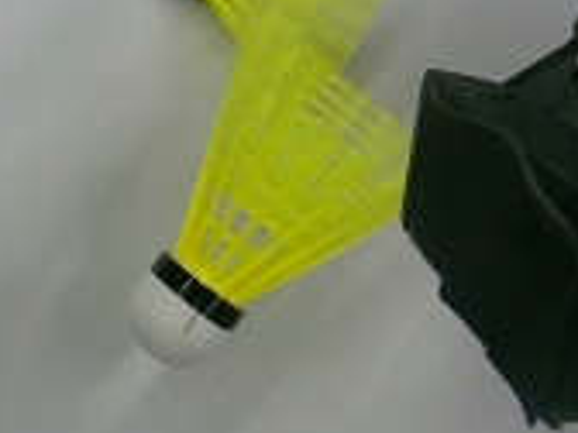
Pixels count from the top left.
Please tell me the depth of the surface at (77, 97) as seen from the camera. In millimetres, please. 256 mm
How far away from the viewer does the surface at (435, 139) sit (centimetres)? 10 cm
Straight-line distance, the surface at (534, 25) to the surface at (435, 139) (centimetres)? 26 cm
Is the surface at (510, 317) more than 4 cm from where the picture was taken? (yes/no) yes
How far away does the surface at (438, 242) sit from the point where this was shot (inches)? 4 in
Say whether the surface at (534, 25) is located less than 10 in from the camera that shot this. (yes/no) no
